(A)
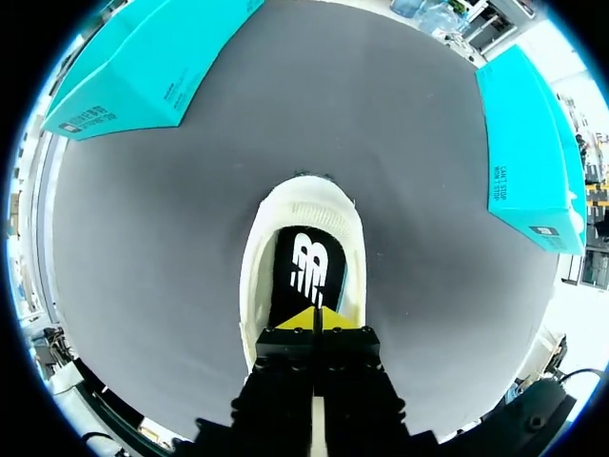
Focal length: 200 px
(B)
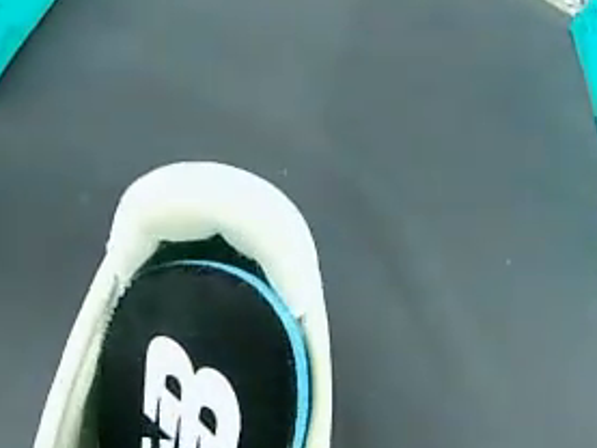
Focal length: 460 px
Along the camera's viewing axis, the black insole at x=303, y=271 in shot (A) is 6 in out.
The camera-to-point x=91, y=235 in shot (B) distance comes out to 8 in.
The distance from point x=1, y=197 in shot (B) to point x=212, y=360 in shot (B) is 7 in.
